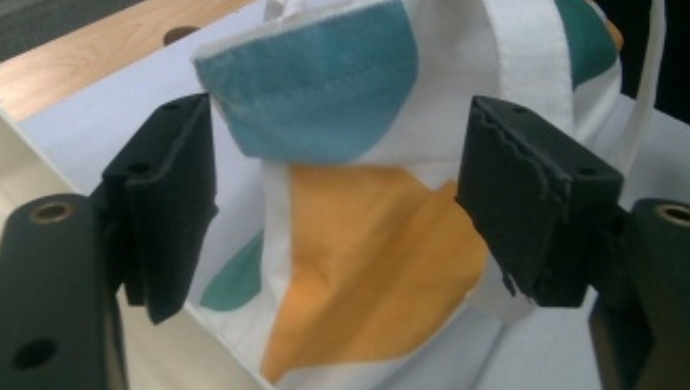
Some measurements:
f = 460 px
> Estimate the distance from the camera to the spot at 90,280. Report lengths in cm. Number only.
6.1
> Which one is closer to the lens, the spot at 409,356 or the spot at 531,165, in this image?
spot at 531,165
> distance camera the spot at 190,82
Report lengths in cm. Number only.
39.3
> From this vantage point, how far off is the spot at 184,386 (cm)? Number only.
20.3
> The spot at 395,195 is how far from the camera (cm)? Number only.
22.5
> Distance, the spot at 184,386 to the spot at 90,280 (cm)? Number only.
16.4
> How much distance lies between the spot at 190,82 and the spot at 409,356, point to point (cm)? Number only.
28.6
> depth of the spot at 352,224
Report lengths in cm. Number only.
22.4
